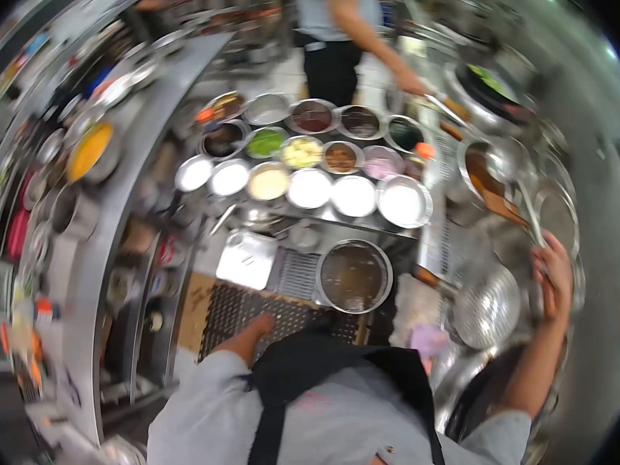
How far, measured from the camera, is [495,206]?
1.167 ft

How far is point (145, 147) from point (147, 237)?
0.396m

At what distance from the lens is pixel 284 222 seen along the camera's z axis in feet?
3.236

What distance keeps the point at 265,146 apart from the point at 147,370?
1.433 metres

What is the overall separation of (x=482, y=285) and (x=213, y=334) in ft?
4.353

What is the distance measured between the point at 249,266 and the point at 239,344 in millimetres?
585

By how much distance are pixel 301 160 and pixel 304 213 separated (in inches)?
6.56

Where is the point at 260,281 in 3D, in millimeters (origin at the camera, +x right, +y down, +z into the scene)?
(-214, 211, 1000)

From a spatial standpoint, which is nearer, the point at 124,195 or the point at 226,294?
the point at 124,195

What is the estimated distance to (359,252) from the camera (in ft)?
3.148

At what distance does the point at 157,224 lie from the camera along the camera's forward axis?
86.1 centimetres

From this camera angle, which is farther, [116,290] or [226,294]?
[226,294]

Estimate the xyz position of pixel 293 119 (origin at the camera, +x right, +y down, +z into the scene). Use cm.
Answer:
(-4.9, -36.0, 69.8)

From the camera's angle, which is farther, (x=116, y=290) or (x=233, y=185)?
(x=116, y=290)

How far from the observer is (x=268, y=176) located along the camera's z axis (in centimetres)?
66.8

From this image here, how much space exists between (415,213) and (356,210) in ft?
0.529

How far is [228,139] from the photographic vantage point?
661 mm

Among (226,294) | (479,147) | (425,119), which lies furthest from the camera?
(226,294)

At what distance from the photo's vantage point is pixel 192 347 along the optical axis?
1.181m

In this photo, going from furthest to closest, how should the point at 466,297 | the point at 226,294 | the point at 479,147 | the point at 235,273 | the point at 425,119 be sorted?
the point at 226,294 > the point at 235,273 > the point at 425,119 > the point at 466,297 > the point at 479,147

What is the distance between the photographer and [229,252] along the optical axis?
1050mm

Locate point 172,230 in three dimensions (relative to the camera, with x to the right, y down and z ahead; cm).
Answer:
(-64.9, -1.3, 99.0)

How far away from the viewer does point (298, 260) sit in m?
1.376
